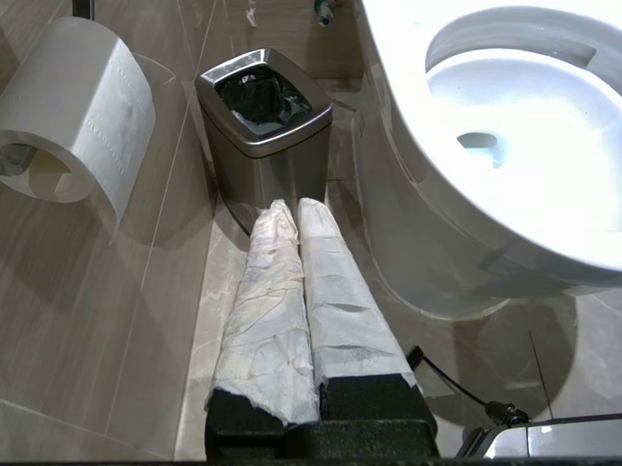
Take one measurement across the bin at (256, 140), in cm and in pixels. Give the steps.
Physical span ≈ 22.1 cm
Edge pixels: (211, 151), (331, 123)
Span in the image = √((331 − 211)² + (151 − 123)²) = 123 px
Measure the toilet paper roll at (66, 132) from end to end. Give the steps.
Physical span ≈ 11.7 cm
Edge pixels: (43, 198), (105, 27)
Span in the image = √((105 − 43)² + (198 − 27)²) = 182 px
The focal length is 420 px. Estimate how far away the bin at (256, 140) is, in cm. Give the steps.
Distance = focal length × physical span / span in the image = 420 × 22.1 / 123 = 75.5 cm
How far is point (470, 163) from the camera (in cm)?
44.2
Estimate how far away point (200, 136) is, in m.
0.828
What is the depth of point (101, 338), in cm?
45.5
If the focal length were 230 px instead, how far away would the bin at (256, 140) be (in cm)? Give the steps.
Distance = focal length × physical span / span in the image = 230 × 22.1 / 123 = 41.3 cm
